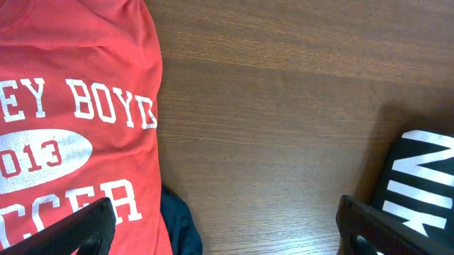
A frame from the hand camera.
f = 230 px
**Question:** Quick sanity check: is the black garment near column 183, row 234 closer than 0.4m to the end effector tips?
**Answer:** Yes.

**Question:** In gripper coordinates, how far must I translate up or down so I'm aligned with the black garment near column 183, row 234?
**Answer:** Down by 0.174m.

